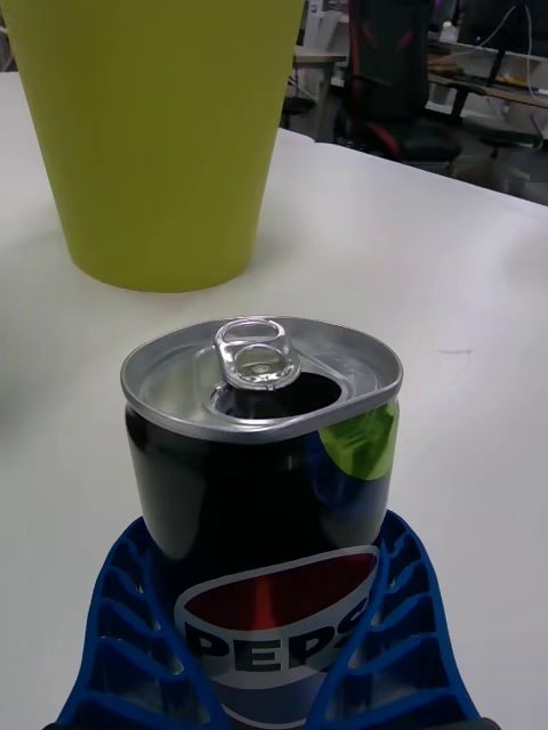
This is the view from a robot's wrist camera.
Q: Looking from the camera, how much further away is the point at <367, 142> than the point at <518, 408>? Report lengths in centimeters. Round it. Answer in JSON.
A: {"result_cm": 225}
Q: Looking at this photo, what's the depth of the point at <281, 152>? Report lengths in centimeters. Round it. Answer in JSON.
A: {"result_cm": 69}
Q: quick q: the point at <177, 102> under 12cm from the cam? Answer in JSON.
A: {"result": false}
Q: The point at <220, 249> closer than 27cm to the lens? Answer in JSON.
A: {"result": false}
